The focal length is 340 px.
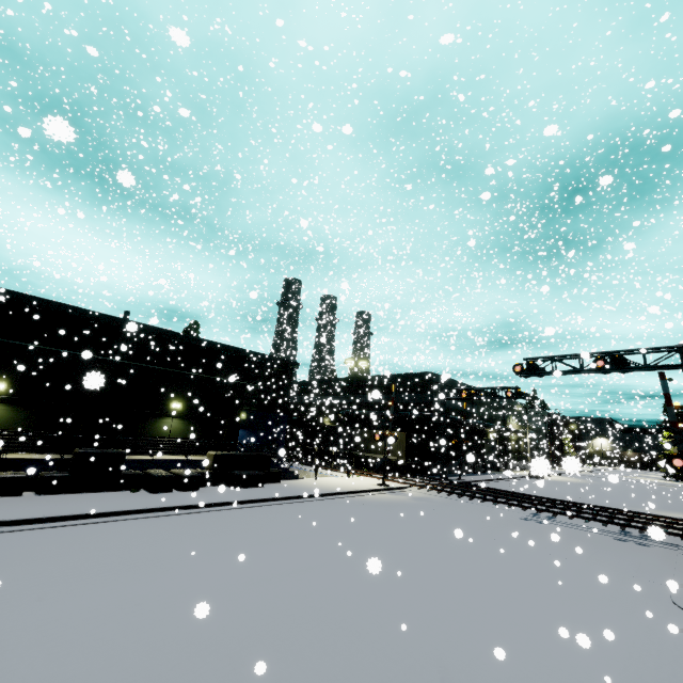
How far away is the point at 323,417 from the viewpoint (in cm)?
4838

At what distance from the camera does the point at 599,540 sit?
51.6 ft

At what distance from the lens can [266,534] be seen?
12578mm

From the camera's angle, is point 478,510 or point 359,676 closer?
point 359,676

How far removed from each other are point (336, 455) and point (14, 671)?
34647 mm

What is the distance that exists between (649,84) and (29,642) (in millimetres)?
16396

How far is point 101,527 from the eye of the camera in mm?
11797

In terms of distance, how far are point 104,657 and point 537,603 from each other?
9.58 meters

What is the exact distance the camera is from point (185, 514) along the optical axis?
14.2m

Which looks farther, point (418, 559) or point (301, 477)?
point (301, 477)

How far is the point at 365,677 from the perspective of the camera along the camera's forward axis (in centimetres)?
557

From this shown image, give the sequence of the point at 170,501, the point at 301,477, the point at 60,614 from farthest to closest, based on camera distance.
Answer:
the point at 301,477, the point at 170,501, the point at 60,614

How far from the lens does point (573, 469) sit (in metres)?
2.71

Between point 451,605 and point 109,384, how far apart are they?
1895 centimetres

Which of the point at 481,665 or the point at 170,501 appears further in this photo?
the point at 170,501

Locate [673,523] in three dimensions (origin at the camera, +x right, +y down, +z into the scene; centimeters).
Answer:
(1906, 1043, 1958)

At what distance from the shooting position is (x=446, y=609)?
8047mm

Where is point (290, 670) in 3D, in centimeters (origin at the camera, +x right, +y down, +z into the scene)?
(-83, 539, 559)

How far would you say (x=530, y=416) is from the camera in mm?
61844

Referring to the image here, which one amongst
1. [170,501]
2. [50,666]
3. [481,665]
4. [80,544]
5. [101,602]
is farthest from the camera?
[170,501]

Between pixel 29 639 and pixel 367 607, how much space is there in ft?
20.8

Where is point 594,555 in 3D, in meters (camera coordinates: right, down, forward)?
(9.92, 8.37, 13.36)

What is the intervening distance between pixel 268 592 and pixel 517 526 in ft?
46.7
